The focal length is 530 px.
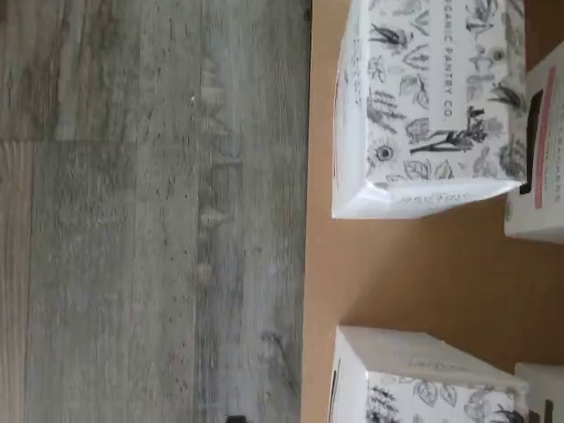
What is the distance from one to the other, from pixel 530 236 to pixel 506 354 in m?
0.086

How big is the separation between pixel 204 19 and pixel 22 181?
21.4 cm

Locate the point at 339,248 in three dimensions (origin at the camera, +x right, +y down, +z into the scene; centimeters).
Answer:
(3.7, 2.0, 39.3)

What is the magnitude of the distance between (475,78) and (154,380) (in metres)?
0.362

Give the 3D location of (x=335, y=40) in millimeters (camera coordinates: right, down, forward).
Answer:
(35, -137, 406)

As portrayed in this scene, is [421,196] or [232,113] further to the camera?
[232,113]

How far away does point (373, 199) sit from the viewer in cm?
24.8

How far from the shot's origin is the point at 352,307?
0.389 m

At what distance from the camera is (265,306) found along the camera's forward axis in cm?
46.1

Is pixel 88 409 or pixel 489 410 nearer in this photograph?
pixel 489 410

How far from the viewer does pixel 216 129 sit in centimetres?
47.0

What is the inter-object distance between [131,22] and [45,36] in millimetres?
77

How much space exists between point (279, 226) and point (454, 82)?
271 mm

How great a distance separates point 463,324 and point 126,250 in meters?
0.281

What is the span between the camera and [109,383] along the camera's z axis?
1.489ft

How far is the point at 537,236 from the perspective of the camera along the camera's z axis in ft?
1.186

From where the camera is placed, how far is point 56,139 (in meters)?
0.468

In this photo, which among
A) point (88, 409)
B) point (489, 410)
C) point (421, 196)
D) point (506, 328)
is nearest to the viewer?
point (489, 410)

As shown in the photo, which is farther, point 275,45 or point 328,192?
point 275,45

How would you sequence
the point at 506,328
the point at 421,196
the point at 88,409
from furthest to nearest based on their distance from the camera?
the point at 88,409
the point at 506,328
the point at 421,196

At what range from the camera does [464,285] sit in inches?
15.21

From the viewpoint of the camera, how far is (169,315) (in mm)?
458

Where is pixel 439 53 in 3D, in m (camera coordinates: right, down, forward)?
(0.060, -0.067, 0.214)
